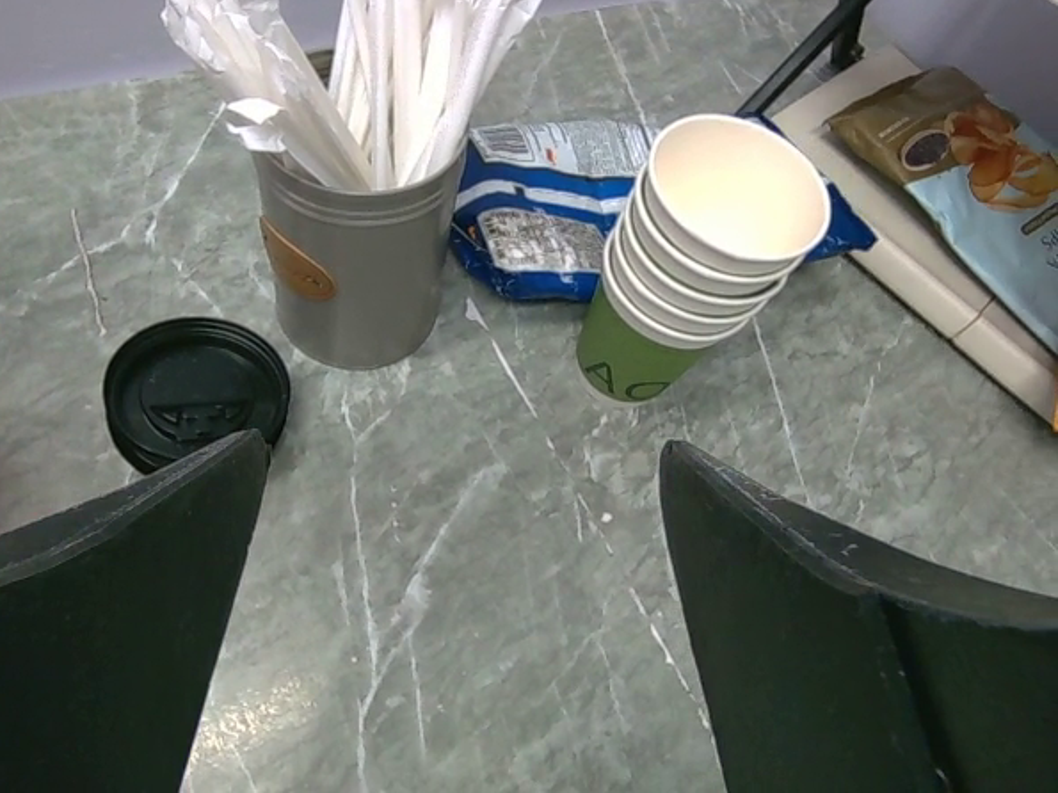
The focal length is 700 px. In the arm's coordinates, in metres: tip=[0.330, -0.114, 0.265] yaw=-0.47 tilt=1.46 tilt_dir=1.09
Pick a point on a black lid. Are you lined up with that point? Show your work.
Black lid: at (191, 383)
Going straight down, the gripper lands at: (395, 665)
Offset right in the image ≈ -0.126 m
Offset up in the image ≈ 0.132 m
Image right, in the arm's axes = (cos(yaw), sin(yaw)) = (cos(-0.47), sin(-0.47)) = (0.892, -0.453)
Image up, in the arm's axes = (-sin(yaw), cos(yaw)) = (0.453, 0.892)
Move = offset right · image right + offset up · image up = -0.126 · (0.892, -0.453) + 0.132 · (0.453, 0.892) = (-0.053, 0.175) m
New position = tip + move = (0.330, -0.114) + (-0.053, 0.175) = (0.277, 0.061) m
Distance to move = √((-0.053)² + 0.175²) = 0.183 m
Lined up (within 0.02 m)? 0.183 ≥ 0.02, so no
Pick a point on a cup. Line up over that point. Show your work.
Cup: at (735, 198)
Going straight down, the gripper lands at: (395, 665)
Offset right in the image ≈ 0.142 m
Offset up in the image ≈ 0.197 m
Image right, in the arm's axes = (cos(yaw), sin(yaw)) = (cos(-0.47), sin(-0.47)) = (0.892, -0.453)
Image up, in the arm's axes = (-sin(yaw), cos(yaw)) = (0.453, 0.892)
Move = offset right · image right + offset up · image up = 0.142 · (0.892, -0.453) + 0.197 · (0.453, 0.892) = (0.216, 0.111) m
New position = tip + move = (0.330, -0.114) + (0.216, 0.111) = (0.546, -0.003) m
Distance to move = √(0.216² + 0.111²) = 0.243 m
Lined up before moving (within 0.02 m)? 0.243 ≥ 0.02, so no
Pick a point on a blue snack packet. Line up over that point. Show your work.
Blue snack packet: at (546, 187)
Going straight down, the gripper lands at: (395, 665)
Offset right in the image ≈ 0.076 m
Offset up in the image ≈ 0.309 m
Image right, in the arm's axes = (cos(yaw), sin(yaw)) = (cos(-0.47), sin(-0.47)) = (0.892, -0.453)
Image up, in the arm's axes = (-sin(yaw), cos(yaw)) = (0.453, 0.892)
Move = offset right · image right + offset up · image up = 0.076 · (0.892, -0.453) + 0.309 · (0.453, 0.892) = (0.208, 0.241) m
New position = tip + move = (0.330, -0.114) + (0.208, 0.241) = (0.538, 0.127) m
Distance to move = √(0.208² + 0.241²) = 0.318 m
Lined up before moving (within 0.02 m)? 0.318 ≥ 0.02, so no
